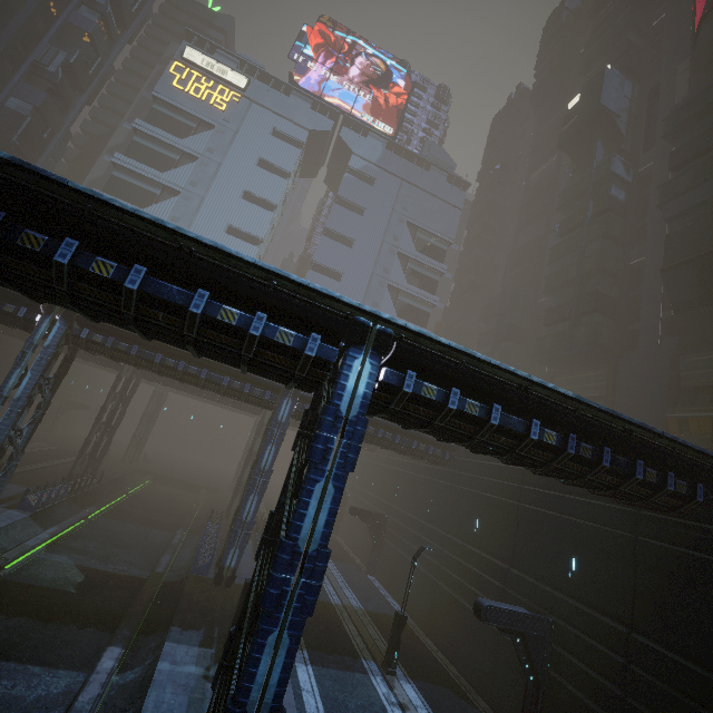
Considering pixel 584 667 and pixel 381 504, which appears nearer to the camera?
pixel 584 667

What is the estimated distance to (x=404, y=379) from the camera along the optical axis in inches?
356

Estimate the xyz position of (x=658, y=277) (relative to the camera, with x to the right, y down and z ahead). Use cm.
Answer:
(2771, -719, 3266)

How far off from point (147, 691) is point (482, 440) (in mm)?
13476

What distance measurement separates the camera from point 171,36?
6738 centimetres

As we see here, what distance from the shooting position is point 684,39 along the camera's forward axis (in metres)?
40.0

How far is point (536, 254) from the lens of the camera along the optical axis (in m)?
50.3

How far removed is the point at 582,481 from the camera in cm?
1165

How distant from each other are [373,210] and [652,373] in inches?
1690

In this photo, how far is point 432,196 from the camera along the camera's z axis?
201ft

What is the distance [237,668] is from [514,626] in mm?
12045

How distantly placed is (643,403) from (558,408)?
2687 centimetres

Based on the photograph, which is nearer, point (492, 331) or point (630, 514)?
point (630, 514)

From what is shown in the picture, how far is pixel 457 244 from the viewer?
64.7 meters

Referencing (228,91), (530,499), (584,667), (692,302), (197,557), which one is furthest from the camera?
(228,91)

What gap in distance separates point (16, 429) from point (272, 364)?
19598mm

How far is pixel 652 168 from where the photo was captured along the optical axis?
124 ft

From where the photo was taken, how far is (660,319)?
31.2m

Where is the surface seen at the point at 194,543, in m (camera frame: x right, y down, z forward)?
(-12.30, 14.17, 27.06)

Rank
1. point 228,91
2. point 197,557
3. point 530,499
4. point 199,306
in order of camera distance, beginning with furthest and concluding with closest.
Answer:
point 228,91 > point 197,557 > point 530,499 > point 199,306

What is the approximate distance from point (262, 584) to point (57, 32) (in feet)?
212

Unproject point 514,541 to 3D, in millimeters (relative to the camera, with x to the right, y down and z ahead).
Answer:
(8222, 9675, 18594)

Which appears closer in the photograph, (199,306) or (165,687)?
(199,306)
